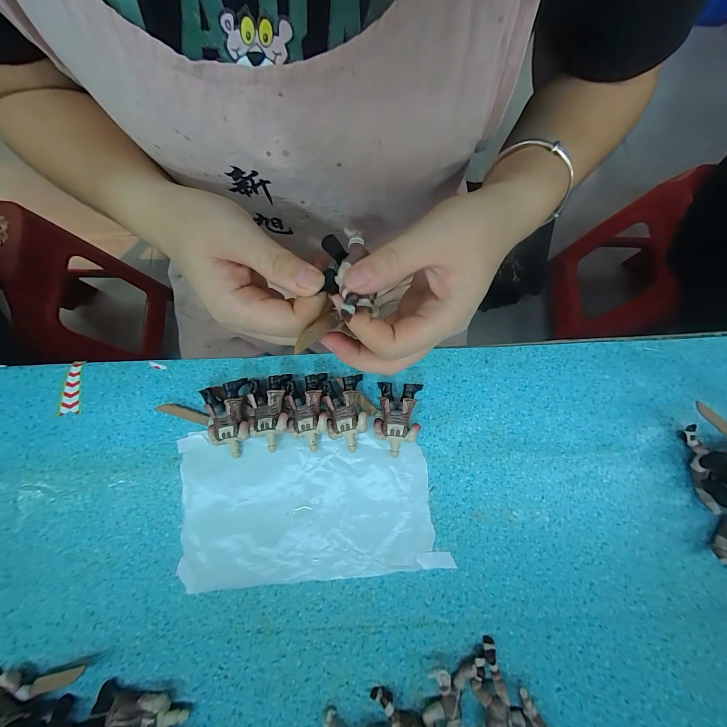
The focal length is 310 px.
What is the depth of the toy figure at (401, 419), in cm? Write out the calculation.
Endpoints: (403, 387), (398, 453)
Actual size ≈ 5.4 cm
Size in the image = sqrt((403 - 398)^2 + (453 - 387)^2) = 66 px
Distance from the camera = focal length * actual size / size in the image = 310 * 5.4 / 66 = 25.4 cm
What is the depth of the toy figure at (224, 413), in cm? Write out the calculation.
Endpoints: (223, 384), (238, 457)
Actual size ≈ 6.1 cm
Size in the image = sqrt((238 - 223)^2 + (457 - 384)^2) = 75 px
Distance from the camera = focal length * actual size / size in the image = 310 * 6.1 / 75 = 25.2 cm
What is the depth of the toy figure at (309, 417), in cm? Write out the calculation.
Endpoints: (315, 374), (312, 451)
Actual size ≈ 6.4 cm
Size in the image = sqrt((315 - 312)^2 + (451 - 374)^2) = 77 px
Distance from the camera = focal length * actual size / size in the image = 310 * 6.4 / 77 = 25.8 cm
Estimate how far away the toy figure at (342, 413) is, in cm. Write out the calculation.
Endpoints: (345, 376), (353, 452)
Actual size ≈ 6.3 cm
Size in the image = sqrt((353 - 345)^2 + (452 - 376)^2) = 76 px
Distance from the camera = focal length * actual size / size in the image = 310 * 6.3 / 76 = 25.7 cm
